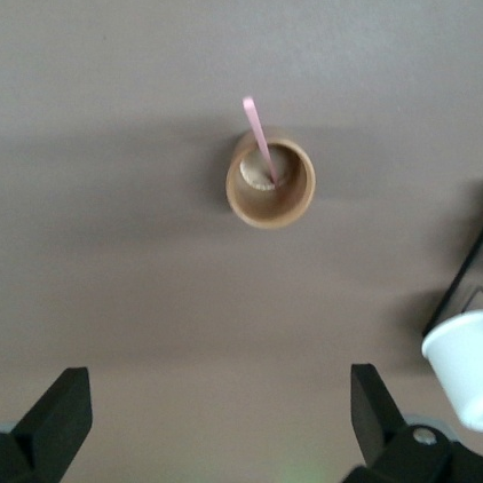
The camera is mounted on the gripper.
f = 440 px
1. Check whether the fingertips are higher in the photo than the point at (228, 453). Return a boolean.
true
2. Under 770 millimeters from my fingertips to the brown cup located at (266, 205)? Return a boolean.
true
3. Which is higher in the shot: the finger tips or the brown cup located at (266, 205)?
the brown cup located at (266, 205)
